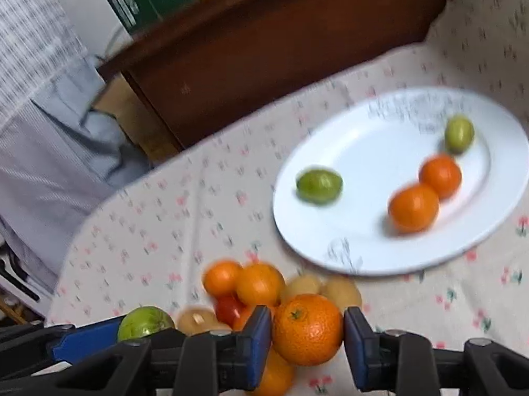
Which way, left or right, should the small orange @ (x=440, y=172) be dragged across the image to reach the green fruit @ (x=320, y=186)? left
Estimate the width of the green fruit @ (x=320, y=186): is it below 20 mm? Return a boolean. False
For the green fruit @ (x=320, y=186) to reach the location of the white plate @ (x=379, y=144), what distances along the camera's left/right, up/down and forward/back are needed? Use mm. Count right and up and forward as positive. [52, 41, 36]
